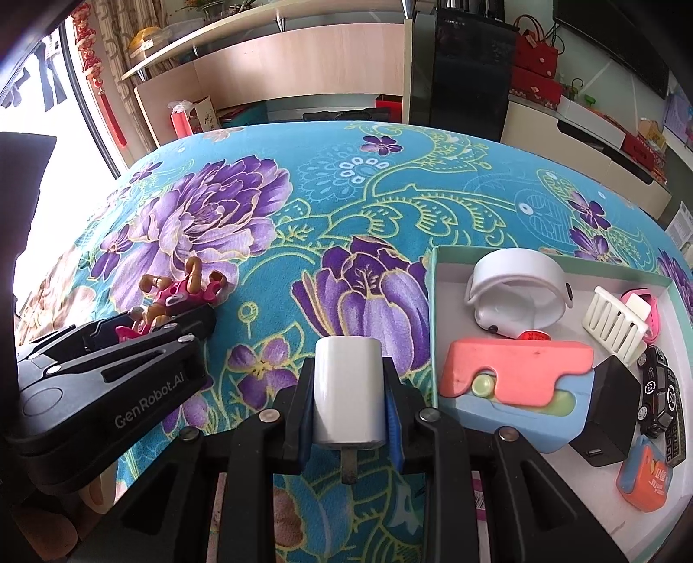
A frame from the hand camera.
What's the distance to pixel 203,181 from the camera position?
Close to 9.9in.
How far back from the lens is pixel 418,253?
The camera is 6.9in from pixel 418,253.
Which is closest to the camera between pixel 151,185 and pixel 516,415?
Pixel 516,415.
